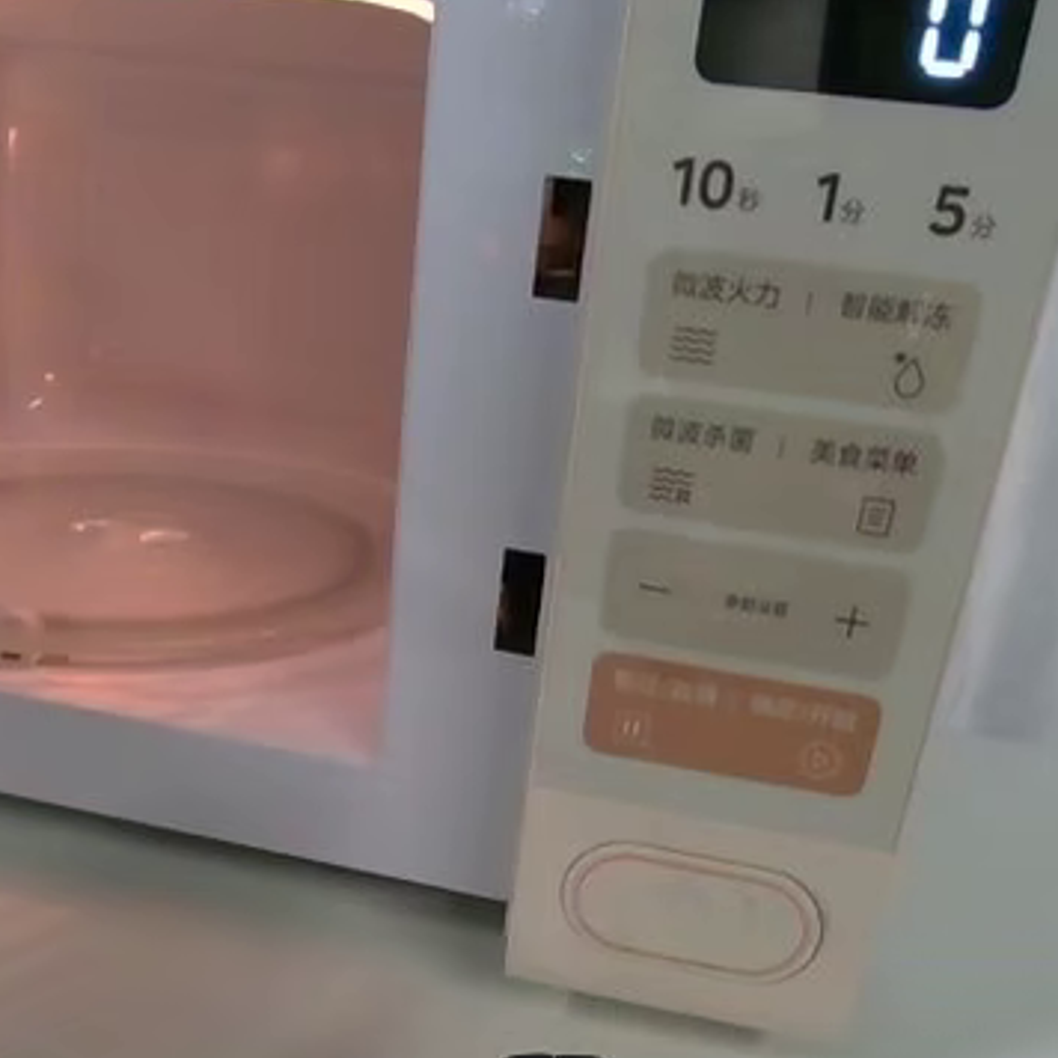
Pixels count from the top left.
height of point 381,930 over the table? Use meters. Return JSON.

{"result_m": 0.000}

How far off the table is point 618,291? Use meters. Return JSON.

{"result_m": 0.171}

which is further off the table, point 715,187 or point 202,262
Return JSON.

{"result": "point 715,187"}

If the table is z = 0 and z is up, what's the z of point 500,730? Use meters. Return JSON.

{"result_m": 0.071}

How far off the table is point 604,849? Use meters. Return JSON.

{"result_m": 0.054}

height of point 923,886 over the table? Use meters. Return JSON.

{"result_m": 0.000}

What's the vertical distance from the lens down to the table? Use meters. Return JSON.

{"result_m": 0.183}

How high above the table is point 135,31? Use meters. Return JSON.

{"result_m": 0.235}

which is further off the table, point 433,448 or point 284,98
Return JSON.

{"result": "point 284,98"}

